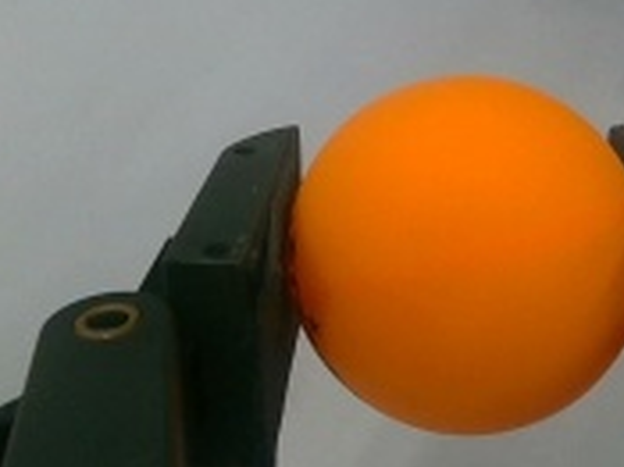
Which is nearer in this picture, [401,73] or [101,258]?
[101,258]

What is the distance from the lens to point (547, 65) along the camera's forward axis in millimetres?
225

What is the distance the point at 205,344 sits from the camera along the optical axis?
7.5cm

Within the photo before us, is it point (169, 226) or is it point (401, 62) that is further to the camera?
point (401, 62)

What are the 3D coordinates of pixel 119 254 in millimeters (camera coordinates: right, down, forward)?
(-46, 5, 191)

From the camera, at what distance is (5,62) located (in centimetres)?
22.1

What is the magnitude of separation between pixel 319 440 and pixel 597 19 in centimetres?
15.8

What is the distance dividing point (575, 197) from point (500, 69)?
0.543 feet

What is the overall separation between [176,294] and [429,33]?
17.9 cm

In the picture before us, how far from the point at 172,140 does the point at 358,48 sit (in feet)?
0.204

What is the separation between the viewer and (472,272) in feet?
0.217

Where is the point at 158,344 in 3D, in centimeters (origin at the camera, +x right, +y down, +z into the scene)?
(-1.3, 0.9, 6.8)

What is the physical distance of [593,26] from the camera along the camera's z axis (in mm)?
234

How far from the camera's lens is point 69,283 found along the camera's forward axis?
0.614 feet

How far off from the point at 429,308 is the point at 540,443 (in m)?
0.117

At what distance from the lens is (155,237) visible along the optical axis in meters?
0.194

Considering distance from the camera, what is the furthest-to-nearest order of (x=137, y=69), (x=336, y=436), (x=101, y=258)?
(x=137, y=69), (x=101, y=258), (x=336, y=436)

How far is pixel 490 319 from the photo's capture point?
0.067 m

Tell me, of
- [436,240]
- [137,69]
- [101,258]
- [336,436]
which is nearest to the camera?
[436,240]

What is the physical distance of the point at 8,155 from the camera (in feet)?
0.674

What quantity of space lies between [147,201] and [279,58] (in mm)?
59

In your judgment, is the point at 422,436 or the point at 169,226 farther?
the point at 169,226

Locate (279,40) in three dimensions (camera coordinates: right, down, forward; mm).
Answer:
(-9, -57, 228)
